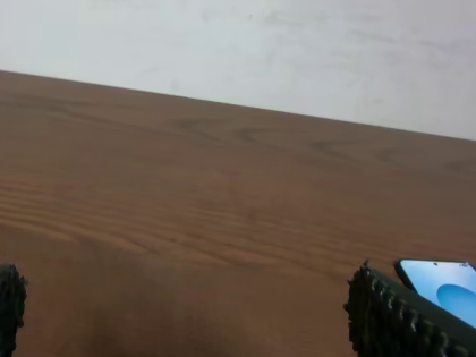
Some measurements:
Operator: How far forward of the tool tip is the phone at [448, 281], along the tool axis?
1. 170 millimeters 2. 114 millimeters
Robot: 1
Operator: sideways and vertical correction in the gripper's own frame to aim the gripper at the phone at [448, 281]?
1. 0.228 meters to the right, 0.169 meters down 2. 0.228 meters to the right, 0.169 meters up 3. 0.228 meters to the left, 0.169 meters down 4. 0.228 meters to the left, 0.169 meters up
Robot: 1
